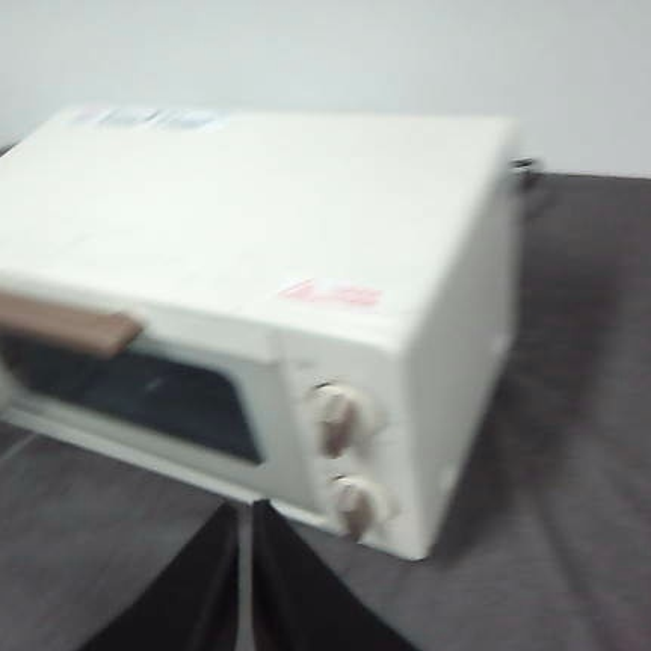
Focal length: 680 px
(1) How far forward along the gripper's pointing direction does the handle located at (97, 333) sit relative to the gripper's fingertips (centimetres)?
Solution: 24.0 centimetres
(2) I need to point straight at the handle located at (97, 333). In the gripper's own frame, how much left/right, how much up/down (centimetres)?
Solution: left 7.7 centimetres, down 4.6 centimetres
